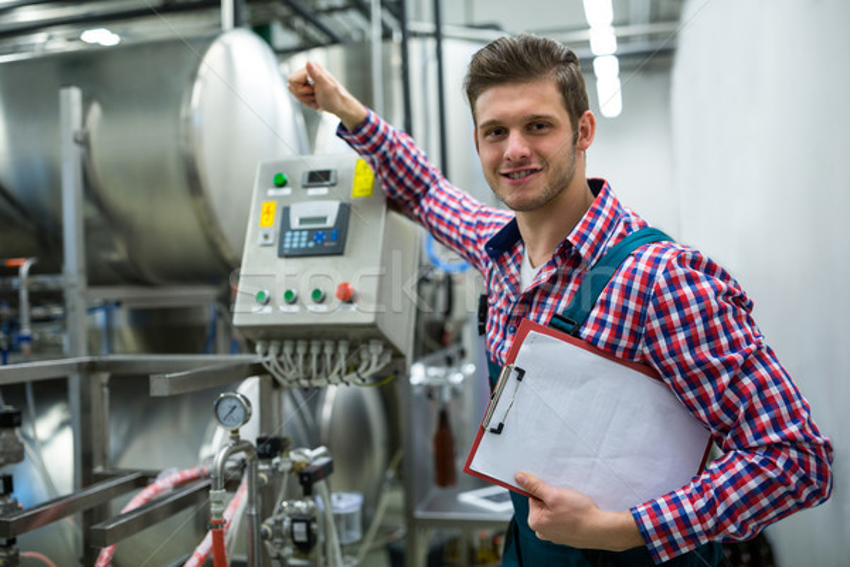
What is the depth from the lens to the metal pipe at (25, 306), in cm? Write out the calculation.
Opposite edges: (29, 257), (24, 355)
Real span parallel to the image plane ≈ 30.8 cm
Span in the image = √((29 - 24)² + (355 - 257)²) = 98 px
Focal length ≈ 660 px
Depth = focal length × real span / span in the image = 660 × 30.8 / 98 = 207.4 cm
